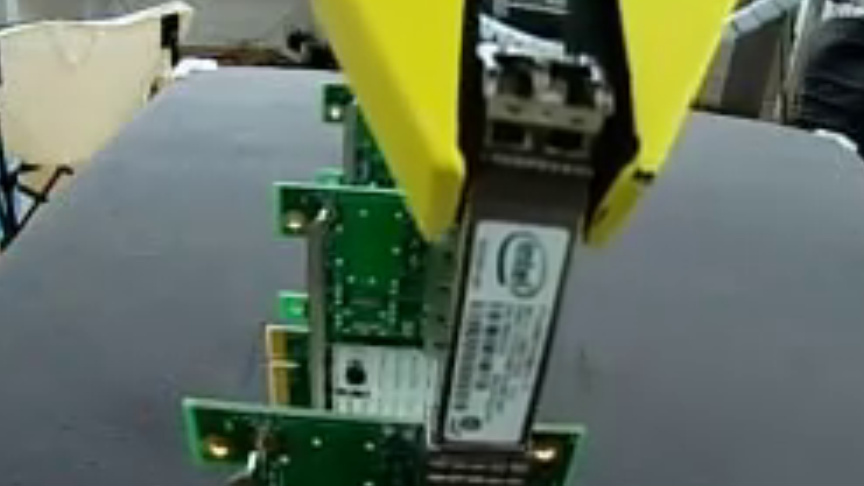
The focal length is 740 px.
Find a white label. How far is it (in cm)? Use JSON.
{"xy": [519, 263], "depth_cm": 9.2}
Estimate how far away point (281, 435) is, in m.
0.118
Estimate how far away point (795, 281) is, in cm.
45.2
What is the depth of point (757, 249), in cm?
48.2
